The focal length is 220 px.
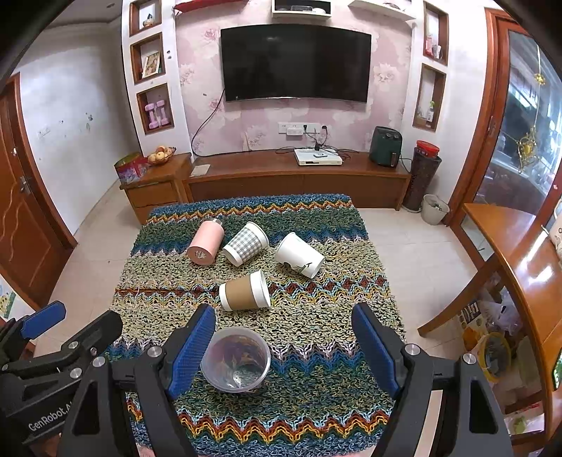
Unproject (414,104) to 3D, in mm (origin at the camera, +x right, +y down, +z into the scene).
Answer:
(1076, -1192, 1258)

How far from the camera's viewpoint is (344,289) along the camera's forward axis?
0.432 metres

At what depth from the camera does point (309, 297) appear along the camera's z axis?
42.4 centimetres

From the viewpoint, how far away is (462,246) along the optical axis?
1411 mm

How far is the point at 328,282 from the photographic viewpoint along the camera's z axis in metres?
0.443

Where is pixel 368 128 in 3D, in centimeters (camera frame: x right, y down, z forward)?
(71.4, -100.8, 153.3)

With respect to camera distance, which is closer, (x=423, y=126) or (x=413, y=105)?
(x=413, y=105)

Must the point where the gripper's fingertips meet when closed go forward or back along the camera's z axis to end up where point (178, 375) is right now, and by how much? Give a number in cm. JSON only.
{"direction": "back", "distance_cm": 6.4}

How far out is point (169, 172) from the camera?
124.2cm

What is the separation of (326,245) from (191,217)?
398mm

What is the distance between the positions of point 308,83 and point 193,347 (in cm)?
169.7

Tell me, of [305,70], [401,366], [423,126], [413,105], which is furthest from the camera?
[423,126]

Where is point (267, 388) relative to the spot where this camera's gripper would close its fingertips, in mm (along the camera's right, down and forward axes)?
(-28, 195, 174)

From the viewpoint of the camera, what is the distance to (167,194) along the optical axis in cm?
132.0

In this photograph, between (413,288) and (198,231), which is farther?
(413,288)

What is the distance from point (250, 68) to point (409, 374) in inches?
67.12

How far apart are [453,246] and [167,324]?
1.948m

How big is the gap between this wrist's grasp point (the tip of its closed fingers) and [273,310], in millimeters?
291

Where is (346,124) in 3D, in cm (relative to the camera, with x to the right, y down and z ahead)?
(51.1, -100.9, 152.0)

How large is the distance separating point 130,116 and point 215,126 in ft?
6.425

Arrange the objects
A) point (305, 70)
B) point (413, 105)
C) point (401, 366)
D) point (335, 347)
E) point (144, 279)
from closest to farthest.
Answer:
point (401, 366) < point (335, 347) < point (144, 279) < point (305, 70) < point (413, 105)

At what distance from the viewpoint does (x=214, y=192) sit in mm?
1471

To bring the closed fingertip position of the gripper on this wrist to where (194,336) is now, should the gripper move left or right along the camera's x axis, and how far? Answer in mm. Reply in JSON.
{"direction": "left", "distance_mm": 41}

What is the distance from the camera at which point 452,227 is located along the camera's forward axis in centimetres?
152.5

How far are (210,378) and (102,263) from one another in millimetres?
1765

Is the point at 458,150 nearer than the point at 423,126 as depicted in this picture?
Yes

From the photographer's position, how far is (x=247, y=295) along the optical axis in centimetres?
36.7
